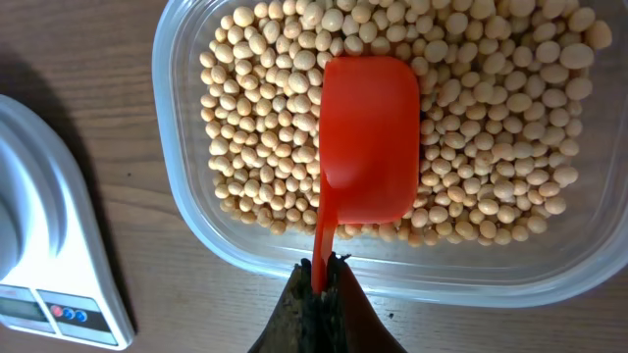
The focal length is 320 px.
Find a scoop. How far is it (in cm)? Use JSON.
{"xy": [369, 108], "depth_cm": 10.0}
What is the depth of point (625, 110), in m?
0.132
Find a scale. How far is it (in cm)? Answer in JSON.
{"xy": [62, 304], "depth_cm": 26.6}
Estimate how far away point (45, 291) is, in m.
0.264
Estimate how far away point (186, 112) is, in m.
0.123
